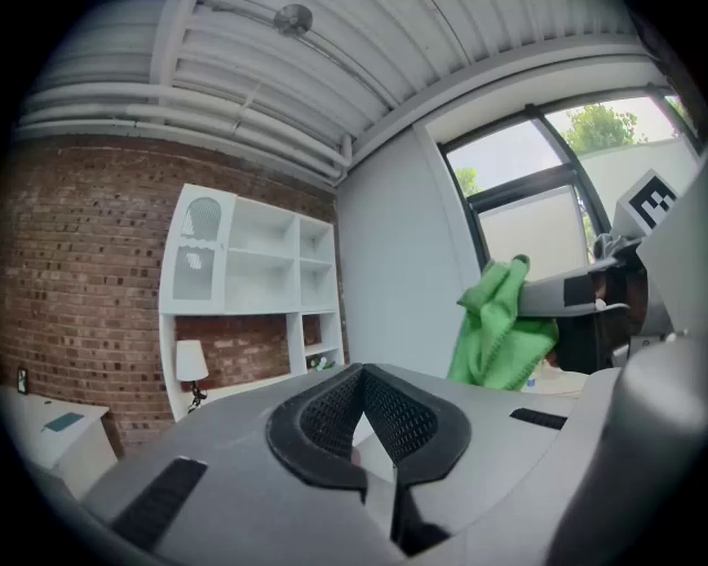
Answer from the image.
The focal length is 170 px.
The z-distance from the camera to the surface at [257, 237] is 1055 millimetres.
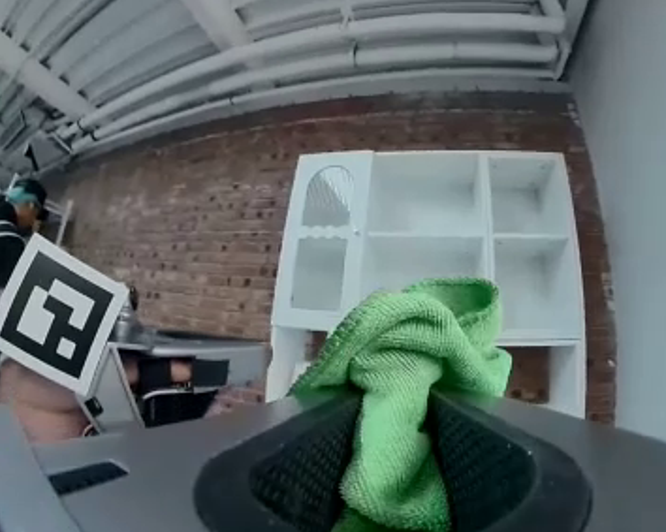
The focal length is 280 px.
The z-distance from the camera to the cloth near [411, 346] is 96 millimetres.
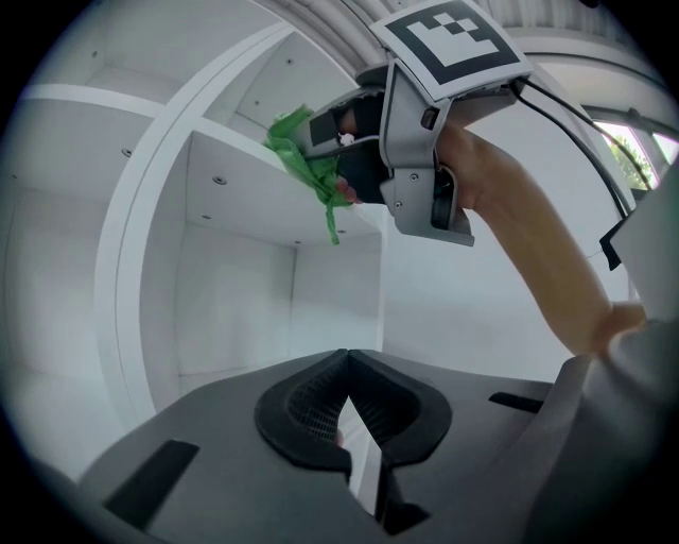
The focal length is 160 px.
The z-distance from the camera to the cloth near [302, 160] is 130 millimetres.
